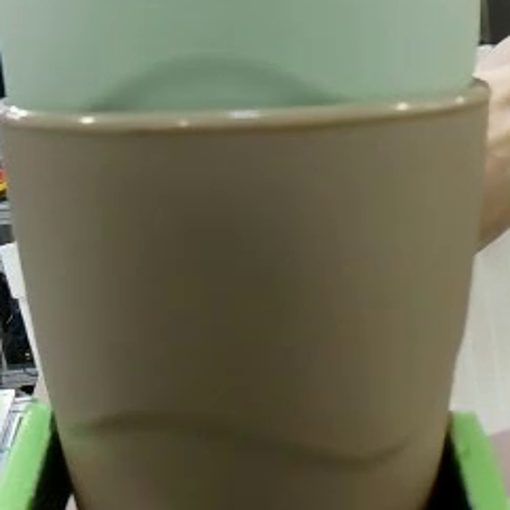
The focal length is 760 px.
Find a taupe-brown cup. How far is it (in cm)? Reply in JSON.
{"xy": [250, 278], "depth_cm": 9.0}
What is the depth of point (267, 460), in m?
0.097
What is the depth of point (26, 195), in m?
0.108
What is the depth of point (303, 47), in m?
0.077
